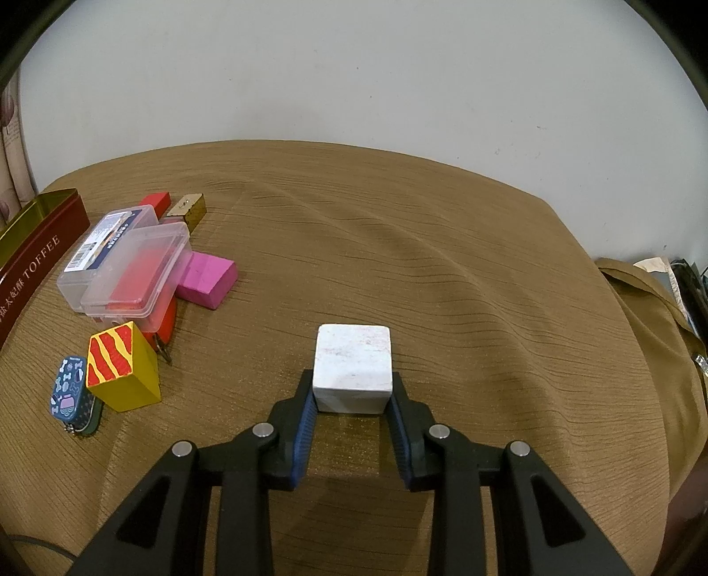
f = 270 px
In reality, the white cube at (353, 368) is 0.031 m wide.
Out of the pink block at (208, 282) and the white cube at (353, 368), the one further from the camera is the pink block.
